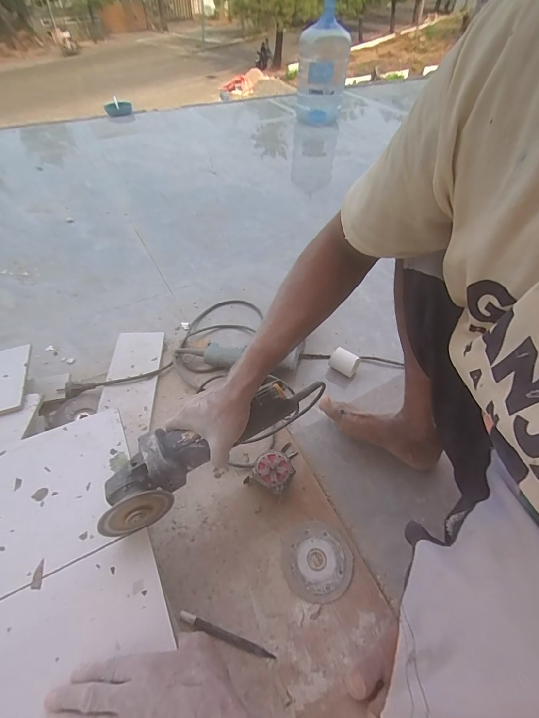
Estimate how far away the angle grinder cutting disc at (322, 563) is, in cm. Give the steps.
Edges: (317, 522), (318, 604)
Physical size across the view ~ 12.3 cm
Size in pixels = sqrt((318 - 317)**2 + (604 - 522)**2) = 82 px
Focal length ~ 340 px
Depth = focal length * physical size / size in pixels = 340 * 12.3 / 82 = 51.0 cm
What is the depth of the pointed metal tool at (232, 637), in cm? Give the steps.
Edges: (179, 615), (274, 659)
Physical size across the view ~ 13.8 cm
Size in pixels = sqrt((274 - 179)**2 + (659 - 615)**2) = 105 px
Depth = focal length * physical size / size in pixels = 340 * 13.8 / 105 = 44.7 cm
